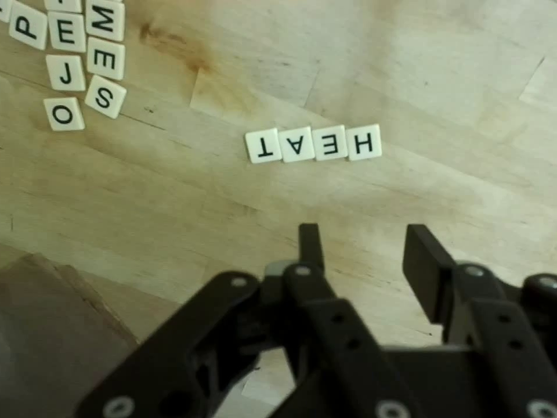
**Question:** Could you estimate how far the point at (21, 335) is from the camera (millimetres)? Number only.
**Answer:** 328

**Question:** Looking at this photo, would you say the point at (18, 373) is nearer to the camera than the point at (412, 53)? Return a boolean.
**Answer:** false

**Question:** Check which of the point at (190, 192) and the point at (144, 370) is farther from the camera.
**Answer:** point at (190, 192)

